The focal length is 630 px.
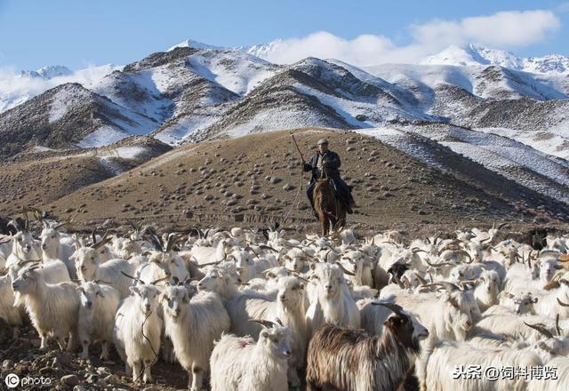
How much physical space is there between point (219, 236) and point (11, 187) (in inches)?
1932

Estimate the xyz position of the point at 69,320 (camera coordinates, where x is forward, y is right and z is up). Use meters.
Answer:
(9.82, -3.33, -1.94)

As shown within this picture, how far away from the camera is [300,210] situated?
37.2 meters

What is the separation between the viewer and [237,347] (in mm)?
7453

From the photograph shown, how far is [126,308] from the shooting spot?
370 inches

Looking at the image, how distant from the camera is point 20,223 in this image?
87.7ft

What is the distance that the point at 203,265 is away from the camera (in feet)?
41.4

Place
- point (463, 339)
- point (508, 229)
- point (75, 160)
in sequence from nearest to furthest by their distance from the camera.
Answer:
1. point (463, 339)
2. point (508, 229)
3. point (75, 160)

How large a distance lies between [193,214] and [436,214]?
558 inches

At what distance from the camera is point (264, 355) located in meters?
7.05

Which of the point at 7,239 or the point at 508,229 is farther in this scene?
the point at 508,229

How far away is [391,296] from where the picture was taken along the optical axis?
31.6 ft

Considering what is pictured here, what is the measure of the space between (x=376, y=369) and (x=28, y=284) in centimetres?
588

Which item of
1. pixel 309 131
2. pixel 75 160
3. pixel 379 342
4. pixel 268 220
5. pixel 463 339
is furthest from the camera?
pixel 75 160

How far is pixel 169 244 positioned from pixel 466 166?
43.2 m

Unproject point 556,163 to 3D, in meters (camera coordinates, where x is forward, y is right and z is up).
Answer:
(69.06, 29.76, 3.54)

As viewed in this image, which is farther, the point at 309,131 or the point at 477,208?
the point at 309,131

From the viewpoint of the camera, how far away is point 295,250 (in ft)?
42.9

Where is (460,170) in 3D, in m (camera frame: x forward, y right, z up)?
(49.44, 13.73, 1.98)

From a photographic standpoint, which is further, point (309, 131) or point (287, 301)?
point (309, 131)

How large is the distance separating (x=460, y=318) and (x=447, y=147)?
53.4 m

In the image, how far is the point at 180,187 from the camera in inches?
1797

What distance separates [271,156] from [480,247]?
110 feet
